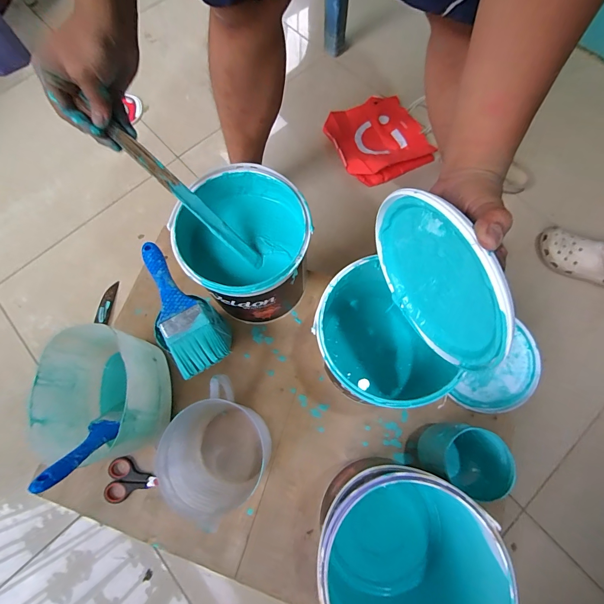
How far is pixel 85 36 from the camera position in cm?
31.4

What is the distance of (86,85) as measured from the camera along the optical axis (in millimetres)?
325

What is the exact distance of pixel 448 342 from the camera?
0.340m

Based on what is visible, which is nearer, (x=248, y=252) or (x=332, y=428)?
(x=248, y=252)

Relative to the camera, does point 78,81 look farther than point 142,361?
No

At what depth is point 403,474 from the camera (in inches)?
13.58

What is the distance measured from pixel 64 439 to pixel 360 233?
757mm

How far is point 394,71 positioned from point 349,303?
0.845 meters

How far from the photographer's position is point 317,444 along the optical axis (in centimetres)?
51.5

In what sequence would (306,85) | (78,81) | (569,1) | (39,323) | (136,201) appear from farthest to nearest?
(306,85) → (136,201) → (39,323) → (78,81) → (569,1)

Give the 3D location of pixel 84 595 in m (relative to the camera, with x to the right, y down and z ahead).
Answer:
(-0.699, 0.942, 1.061)

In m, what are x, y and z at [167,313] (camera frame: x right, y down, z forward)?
(-0.183, 0.016, 0.450)

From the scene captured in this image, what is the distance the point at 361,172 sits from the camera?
2.817 feet

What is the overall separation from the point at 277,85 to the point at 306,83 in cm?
52.3

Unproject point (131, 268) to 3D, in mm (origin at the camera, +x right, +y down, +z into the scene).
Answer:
(-432, -85, 836)

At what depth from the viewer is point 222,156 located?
3.081ft

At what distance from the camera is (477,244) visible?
0.738 feet

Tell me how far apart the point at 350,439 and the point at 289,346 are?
0.581 feet

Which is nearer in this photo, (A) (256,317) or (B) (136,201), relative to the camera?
(A) (256,317)

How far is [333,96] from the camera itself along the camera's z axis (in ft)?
3.384

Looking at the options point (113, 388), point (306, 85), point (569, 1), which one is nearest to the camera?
point (569, 1)

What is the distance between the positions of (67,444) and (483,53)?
631mm

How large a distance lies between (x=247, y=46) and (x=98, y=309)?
0.639 m
